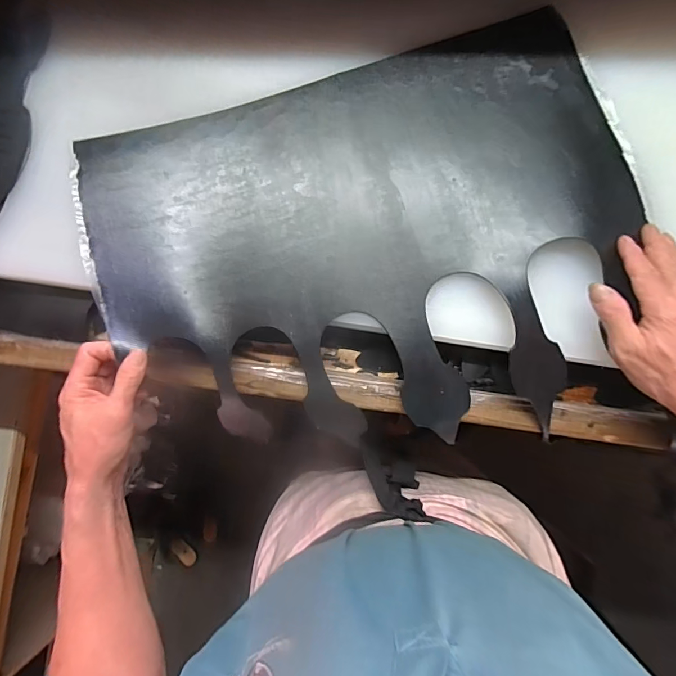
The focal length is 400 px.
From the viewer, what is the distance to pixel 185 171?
1.417 ft

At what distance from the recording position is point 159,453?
4.177ft

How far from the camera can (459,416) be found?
45.3cm

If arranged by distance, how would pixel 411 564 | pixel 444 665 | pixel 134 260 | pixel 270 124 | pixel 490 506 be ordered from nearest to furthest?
pixel 444 665, pixel 411 564, pixel 134 260, pixel 270 124, pixel 490 506

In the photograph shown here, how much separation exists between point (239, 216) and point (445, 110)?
26.0cm

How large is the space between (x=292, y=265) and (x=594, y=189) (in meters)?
0.322

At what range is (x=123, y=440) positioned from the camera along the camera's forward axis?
34.8cm

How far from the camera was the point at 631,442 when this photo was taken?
17.81 inches

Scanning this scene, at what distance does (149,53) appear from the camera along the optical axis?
0.461m

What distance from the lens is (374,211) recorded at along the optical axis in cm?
43.4

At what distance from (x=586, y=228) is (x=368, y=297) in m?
0.228

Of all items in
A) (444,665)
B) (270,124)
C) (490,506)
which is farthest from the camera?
(490,506)

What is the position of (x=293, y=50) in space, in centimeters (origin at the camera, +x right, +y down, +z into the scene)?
(-5.6, -35.4, 45.8)

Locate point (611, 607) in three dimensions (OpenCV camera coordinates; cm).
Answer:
(81.2, 80.2, 141.2)

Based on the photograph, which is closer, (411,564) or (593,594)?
(411,564)

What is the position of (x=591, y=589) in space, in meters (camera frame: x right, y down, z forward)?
(0.764, 0.757, 1.419)

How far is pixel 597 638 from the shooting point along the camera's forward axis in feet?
0.932

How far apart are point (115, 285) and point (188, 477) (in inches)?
44.18

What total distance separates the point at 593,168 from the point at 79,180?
54.8 cm

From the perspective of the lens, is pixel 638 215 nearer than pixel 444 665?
No

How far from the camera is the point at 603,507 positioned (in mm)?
1438

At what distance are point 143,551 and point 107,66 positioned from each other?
133.1 cm

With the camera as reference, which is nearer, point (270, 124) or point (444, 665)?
point (444, 665)
